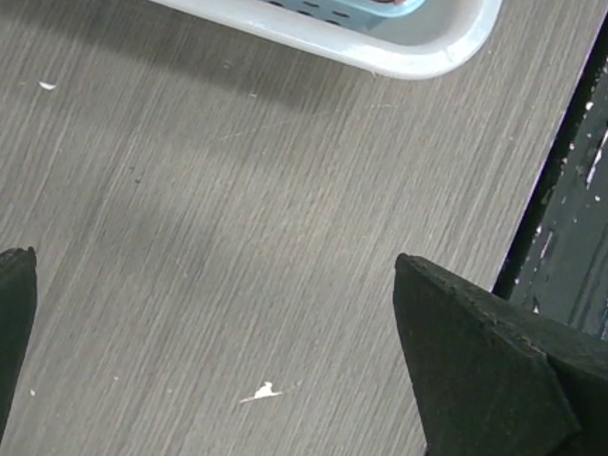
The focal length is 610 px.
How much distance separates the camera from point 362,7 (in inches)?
9.26

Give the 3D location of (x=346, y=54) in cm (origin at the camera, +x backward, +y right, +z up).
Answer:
(-24.9, 1.7, 7.1)

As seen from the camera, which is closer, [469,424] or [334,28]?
[469,424]

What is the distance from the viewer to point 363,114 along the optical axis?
1.162ft

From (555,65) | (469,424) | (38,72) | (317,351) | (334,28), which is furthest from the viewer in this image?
(555,65)

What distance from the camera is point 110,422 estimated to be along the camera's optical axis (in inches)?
12.89

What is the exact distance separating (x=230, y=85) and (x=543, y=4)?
0.643 feet

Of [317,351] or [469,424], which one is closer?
[469,424]

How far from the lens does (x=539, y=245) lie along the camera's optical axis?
1.241 ft

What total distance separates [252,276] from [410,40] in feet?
0.511

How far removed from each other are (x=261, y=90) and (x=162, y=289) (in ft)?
0.407

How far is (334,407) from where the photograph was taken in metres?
0.354

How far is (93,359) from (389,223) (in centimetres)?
18.3

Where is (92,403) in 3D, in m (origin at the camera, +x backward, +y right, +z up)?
(-0.325, -0.116, -0.096)

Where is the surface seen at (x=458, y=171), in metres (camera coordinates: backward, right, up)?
(-0.367, 0.088, 0.034)

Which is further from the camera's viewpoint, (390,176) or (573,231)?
(573,231)

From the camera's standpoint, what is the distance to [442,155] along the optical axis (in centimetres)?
36.5

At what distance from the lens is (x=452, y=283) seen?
12.5 cm

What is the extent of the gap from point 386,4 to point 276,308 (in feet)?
0.582

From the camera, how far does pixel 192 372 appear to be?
0.336m

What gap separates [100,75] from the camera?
1.054 ft

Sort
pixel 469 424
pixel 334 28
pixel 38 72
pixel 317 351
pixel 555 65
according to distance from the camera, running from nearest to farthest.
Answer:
pixel 469 424 < pixel 334 28 < pixel 38 72 < pixel 317 351 < pixel 555 65

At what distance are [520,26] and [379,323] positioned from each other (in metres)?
0.195
